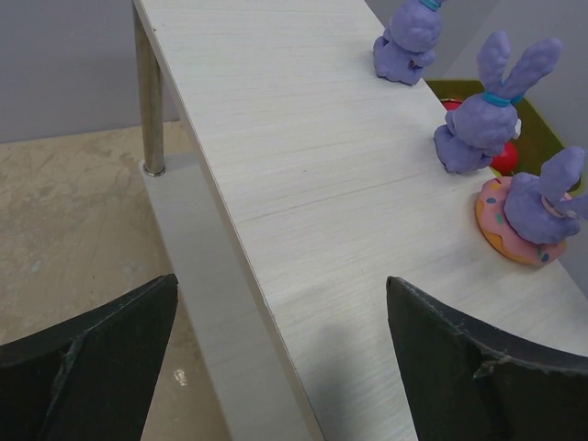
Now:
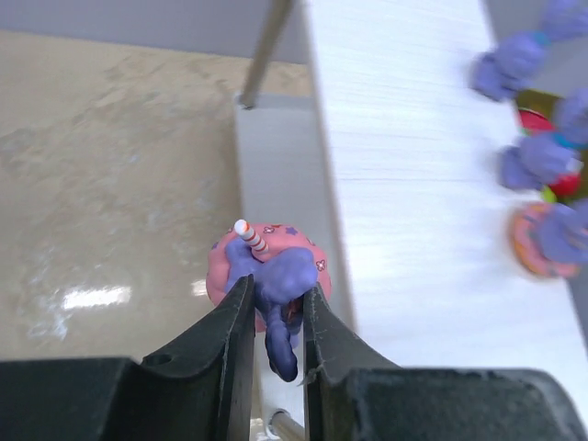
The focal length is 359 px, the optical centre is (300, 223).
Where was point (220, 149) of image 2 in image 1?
[140, 226]
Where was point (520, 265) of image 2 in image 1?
[502, 259]
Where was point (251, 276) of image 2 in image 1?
moved
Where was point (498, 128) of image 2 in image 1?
[421, 111]
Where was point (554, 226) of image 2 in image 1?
[525, 200]
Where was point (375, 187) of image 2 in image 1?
[292, 219]
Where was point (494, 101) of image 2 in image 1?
[406, 85]
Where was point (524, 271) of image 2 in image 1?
[510, 266]
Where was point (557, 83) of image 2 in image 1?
[463, 71]
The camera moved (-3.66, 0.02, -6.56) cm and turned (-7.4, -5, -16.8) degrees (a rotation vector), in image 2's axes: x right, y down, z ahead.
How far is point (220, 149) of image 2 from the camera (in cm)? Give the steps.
Match in image 1: (140, 226)
Lens distortion: small
Corrected for the turn = (140, 226) rotated by (7.4, 5, 16.8) degrees = (186, 140)
Shift in x = 186 − 220 = -34 px
Pixels from centre = 186 − 300 = -114 px
Depth = (focal length × move right − pixels from centre × move ahead) ÷ shift = (359 × (-3.66) − (-114) × (-6.56)) ÷ (-34) = (-1313.94 − 747.84) ÷ (-34) = -2061.78 ÷ (-34) = 60.6 cm
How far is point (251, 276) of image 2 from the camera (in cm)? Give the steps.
Match in image 1: it moved, so can't triangulate
Depth by eye ≈ 14.3 cm
